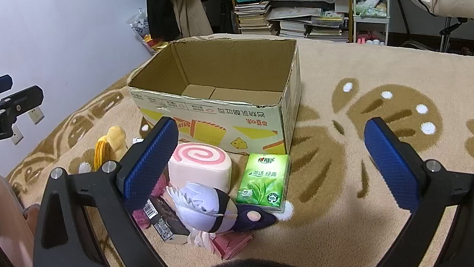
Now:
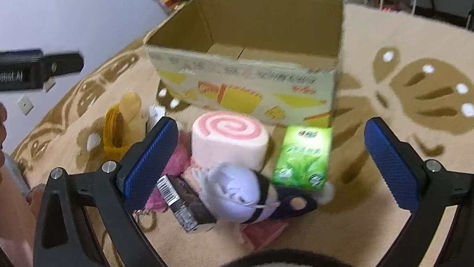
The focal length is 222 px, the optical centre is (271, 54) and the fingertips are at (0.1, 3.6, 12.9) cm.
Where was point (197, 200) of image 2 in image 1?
[174, 216]
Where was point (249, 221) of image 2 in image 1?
[213, 230]
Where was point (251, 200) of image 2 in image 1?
[211, 209]
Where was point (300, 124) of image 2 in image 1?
[260, 152]
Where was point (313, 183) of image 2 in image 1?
[271, 201]
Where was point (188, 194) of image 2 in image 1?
[166, 211]
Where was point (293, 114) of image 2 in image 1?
[253, 143]
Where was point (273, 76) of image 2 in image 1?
[230, 112]
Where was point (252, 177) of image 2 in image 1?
[214, 192]
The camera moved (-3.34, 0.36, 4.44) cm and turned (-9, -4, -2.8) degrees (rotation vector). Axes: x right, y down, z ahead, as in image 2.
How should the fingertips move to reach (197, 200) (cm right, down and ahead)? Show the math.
In image 1: (174, 216)
Lens distortion: too large to triangulate
Estimated depth ≈ 18.2 cm
Right of the camera ≈ -7.6 cm
Down from the camera ≈ 14.9 cm
From the fingertips = (right, down, depth) − fingertips = (-7.6, 14.9, 18.2) − (0.1, 3.6, 12.9) = (-7.7, 11.3, 5.3) cm
Would closing now pinch that exact spot? no
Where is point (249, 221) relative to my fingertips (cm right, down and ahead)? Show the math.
In image 1: (213, 230)
Lens distortion: too large to triangulate
Estimated depth ≈ 14.1 cm
Right of the camera ≈ -1.8 cm
Down from the camera ≈ 13.4 cm
From the fingertips = (right, down, depth) − fingertips = (-1.8, 13.4, 14.1) − (0.1, 3.6, 12.9) = (-1.9, 9.8, 1.2) cm
Would closing now pinch that exact spot? no
